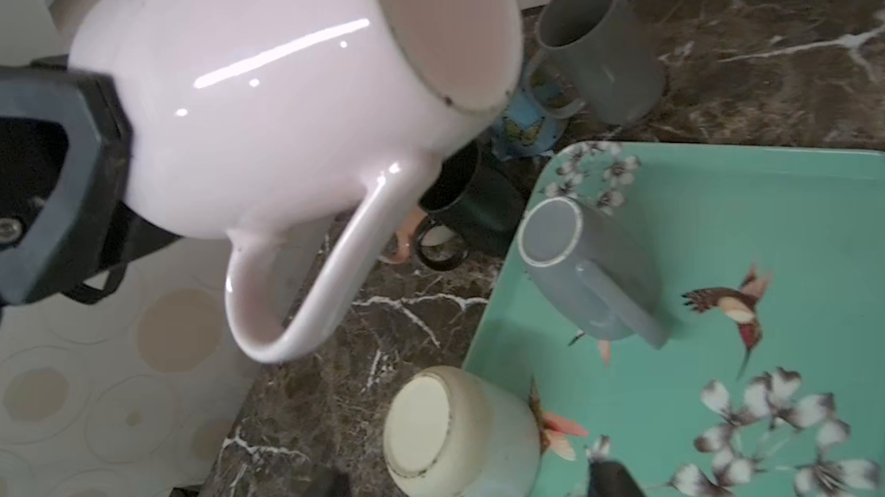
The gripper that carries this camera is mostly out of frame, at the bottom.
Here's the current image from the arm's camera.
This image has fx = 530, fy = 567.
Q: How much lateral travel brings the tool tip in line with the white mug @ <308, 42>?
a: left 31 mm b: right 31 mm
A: a: left 31 mm
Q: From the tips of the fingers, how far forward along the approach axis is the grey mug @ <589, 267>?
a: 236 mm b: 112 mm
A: a: 236 mm
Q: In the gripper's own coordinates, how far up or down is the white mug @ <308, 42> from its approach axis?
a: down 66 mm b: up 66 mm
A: b: up 66 mm
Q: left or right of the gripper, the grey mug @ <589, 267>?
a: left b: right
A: b: right
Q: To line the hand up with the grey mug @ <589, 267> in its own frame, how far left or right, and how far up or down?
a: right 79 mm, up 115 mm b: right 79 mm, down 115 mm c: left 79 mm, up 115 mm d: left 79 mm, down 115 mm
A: b: right 79 mm, down 115 mm
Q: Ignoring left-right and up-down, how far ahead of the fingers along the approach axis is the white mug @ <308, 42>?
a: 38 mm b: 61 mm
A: a: 38 mm
